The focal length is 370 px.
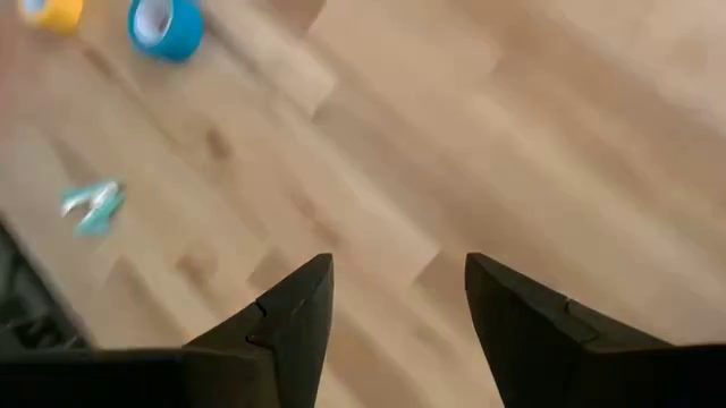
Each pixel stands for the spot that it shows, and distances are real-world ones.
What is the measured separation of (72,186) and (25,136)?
0.096m

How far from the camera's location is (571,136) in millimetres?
232

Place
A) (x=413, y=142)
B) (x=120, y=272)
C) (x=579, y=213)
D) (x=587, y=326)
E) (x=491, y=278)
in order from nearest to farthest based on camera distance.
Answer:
(x=587, y=326) → (x=491, y=278) → (x=579, y=213) → (x=413, y=142) → (x=120, y=272)

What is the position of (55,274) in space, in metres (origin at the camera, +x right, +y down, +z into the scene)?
(-0.337, 0.076, 0.387)

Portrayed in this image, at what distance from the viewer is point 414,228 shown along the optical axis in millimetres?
264

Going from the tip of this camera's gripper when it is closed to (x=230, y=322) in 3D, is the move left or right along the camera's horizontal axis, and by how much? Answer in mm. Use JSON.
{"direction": "left", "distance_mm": 36}

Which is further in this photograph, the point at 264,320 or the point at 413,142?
the point at 413,142

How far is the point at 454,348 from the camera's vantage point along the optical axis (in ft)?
0.834

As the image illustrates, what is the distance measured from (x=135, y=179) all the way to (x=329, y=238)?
0.213 metres

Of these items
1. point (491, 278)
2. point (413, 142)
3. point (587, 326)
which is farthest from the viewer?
point (413, 142)

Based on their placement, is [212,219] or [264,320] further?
[212,219]

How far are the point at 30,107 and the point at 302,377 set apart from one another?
514 mm

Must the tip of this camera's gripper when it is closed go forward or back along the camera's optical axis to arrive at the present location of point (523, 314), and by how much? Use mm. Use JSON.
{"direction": "back", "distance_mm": 35}

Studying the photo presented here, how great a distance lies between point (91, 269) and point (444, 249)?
35.7 centimetres

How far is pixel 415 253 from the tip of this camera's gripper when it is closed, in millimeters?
157

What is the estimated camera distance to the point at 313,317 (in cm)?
8.1

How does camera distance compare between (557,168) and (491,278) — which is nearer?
(491,278)

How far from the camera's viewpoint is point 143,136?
1.149ft

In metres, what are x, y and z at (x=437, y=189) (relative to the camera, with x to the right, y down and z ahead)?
(0.047, -0.010, 0.259)

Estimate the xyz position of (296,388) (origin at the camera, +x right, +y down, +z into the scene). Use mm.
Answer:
(-14, 36, 71)

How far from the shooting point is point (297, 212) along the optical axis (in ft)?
0.966

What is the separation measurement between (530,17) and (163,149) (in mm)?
324

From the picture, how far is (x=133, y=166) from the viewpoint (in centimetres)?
35.4

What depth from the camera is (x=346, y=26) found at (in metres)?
0.283

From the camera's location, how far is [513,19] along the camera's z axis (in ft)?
0.800

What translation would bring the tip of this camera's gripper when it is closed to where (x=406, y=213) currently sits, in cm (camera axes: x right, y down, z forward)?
(1.6, -1.1, 15.7)

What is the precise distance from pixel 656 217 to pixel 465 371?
0.154m
